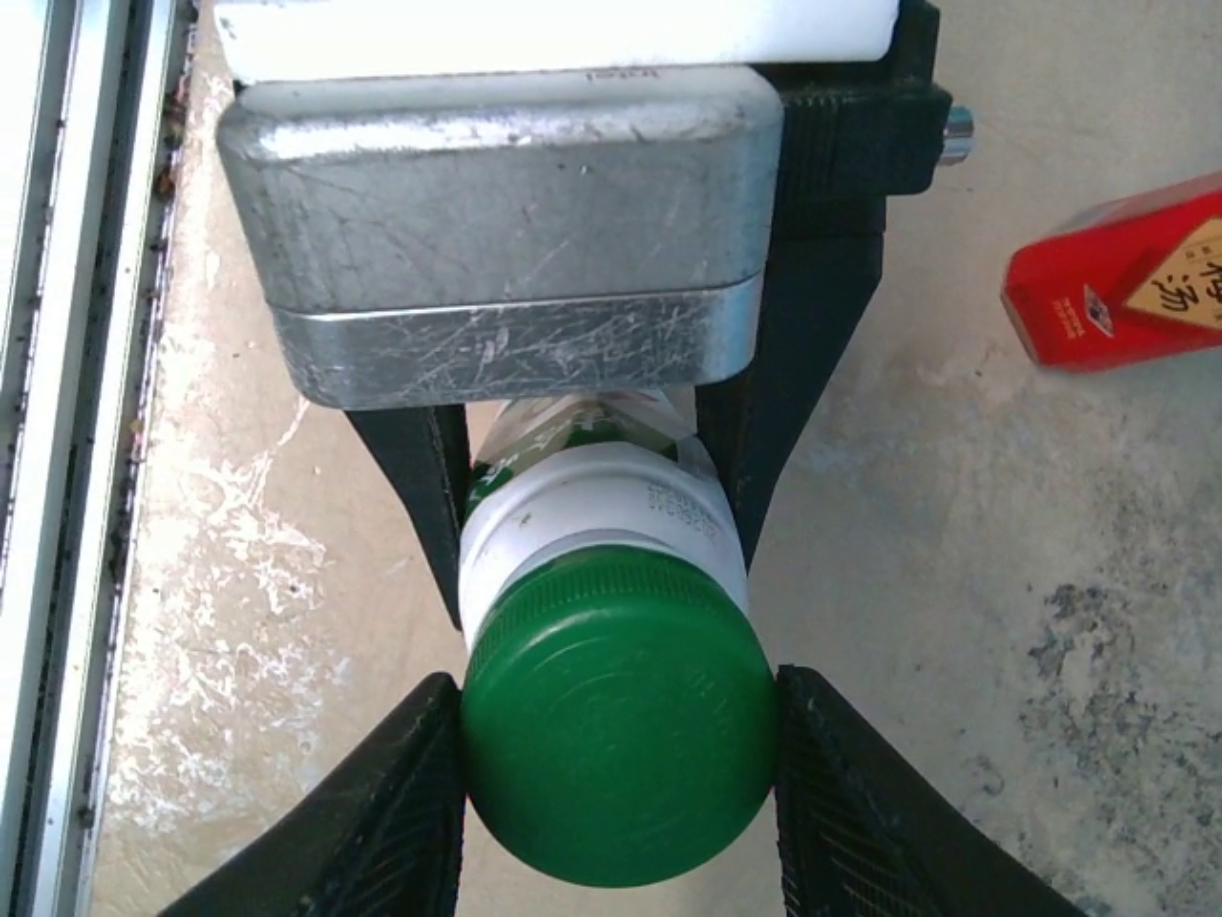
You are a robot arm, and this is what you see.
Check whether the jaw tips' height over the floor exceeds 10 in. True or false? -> False.
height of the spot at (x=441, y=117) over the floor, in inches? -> About 9.3 in.
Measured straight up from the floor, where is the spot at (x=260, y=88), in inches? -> About 9.0 in.
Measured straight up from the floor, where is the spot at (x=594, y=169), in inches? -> About 9.3 in.
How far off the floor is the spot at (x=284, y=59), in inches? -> About 9.1 in.
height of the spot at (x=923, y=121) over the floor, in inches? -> About 9.1 in.
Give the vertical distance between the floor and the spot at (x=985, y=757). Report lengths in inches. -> About 0.0 in.
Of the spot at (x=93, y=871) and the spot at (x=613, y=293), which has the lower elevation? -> The spot at (x=93, y=871).
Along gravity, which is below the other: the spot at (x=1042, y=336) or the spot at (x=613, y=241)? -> The spot at (x=1042, y=336).
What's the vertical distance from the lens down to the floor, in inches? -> About 11.3 in.
